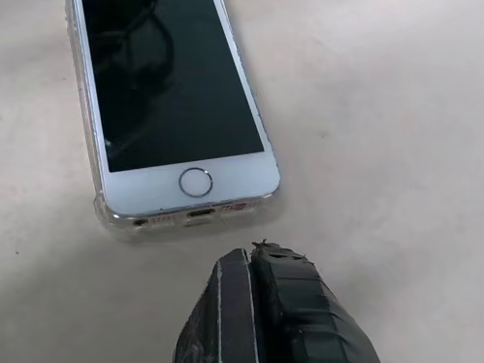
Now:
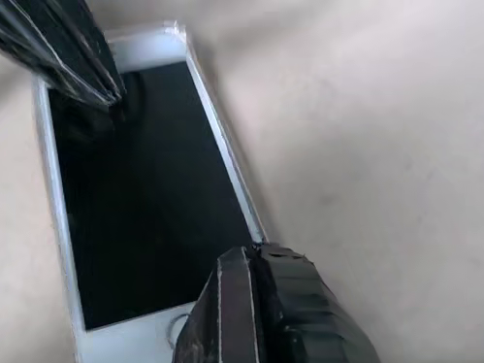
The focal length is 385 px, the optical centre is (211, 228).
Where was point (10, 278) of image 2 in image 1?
[41, 165]
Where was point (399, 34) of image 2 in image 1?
[371, 16]
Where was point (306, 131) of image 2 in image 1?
[303, 77]
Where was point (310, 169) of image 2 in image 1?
[307, 107]
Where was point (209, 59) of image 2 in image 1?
[225, 2]
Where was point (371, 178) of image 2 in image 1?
[351, 120]
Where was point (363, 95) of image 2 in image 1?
[345, 57]
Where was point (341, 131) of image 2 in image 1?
[330, 82]
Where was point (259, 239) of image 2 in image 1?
[270, 154]
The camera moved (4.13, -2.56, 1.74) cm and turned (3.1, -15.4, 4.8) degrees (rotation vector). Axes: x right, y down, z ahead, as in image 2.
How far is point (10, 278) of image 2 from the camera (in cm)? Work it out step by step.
Match in image 1: (41, 165)
Lens distortion: small
Corrected for the turn = (41, 165) rotated by (-3.1, 15.4, -4.8) degrees = (151, 199)
Shift in x = 151 − 10 = 141 px
Pixels from centre = 151 − 211 = -60 px
Depth = (focal length × move right − pixels from centre × move ahead) ÷ shift = (385 × 4.13 − (-60) × 1.74) ÷ 141 = (1590.05 − (-104.4)) ÷ 141 = 1694.45 ÷ 141 = 12.0 cm
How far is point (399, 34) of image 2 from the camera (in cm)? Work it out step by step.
Match in image 1: (371, 16)
Lens distortion: small
Corrected for the turn = (371, 16) rotated by (-3.1, 15.4, -4.8) degrees = (482, -7)
Shift in x = 482 − 399 = 83 px
Pixels from centre = 482 − 211 = 271 px
Depth = (focal length × move right − pixels from centre × move ahead) ÷ shift = (385 × 4.13 − 271 × 1.74) ÷ 83 = (1590.05 − 471.54) ÷ 83 = 1118.51 ÷ 83 = 13.5 cm
